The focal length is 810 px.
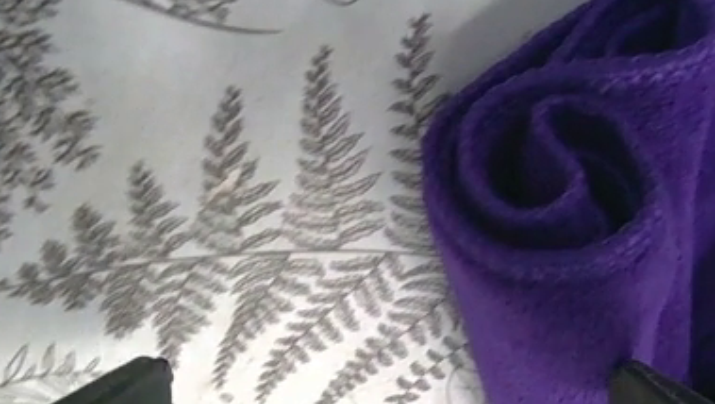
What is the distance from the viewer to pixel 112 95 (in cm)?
13.5

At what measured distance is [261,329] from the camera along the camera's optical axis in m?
0.174

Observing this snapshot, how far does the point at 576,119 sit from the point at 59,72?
0.292 ft

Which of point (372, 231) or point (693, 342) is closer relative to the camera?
point (372, 231)

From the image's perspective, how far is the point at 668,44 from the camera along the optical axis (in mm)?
166

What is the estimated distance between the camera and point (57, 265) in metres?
0.147

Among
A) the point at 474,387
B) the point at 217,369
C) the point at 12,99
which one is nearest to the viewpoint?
the point at 12,99

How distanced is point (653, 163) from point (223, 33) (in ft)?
0.271

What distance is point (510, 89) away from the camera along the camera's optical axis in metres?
0.152

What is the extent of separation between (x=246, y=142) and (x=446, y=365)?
8.8cm

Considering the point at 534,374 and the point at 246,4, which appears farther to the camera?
the point at 534,374

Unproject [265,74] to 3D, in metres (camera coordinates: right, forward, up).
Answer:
(-0.016, 0.145, 0.022)

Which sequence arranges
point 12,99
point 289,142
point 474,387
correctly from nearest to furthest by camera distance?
point 12,99 → point 289,142 → point 474,387

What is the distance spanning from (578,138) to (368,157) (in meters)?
0.041

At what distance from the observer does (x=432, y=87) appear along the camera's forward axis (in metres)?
0.160

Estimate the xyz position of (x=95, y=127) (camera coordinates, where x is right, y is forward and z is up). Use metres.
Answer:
(-0.043, 0.137, 0.012)

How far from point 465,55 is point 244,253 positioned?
0.058m

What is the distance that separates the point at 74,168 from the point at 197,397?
0.204ft

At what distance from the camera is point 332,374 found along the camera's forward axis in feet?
0.624

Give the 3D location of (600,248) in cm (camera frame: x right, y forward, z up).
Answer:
(4.5, 14.8, -0.9)

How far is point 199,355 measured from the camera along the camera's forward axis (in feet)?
0.560

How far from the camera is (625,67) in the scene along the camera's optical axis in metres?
0.148
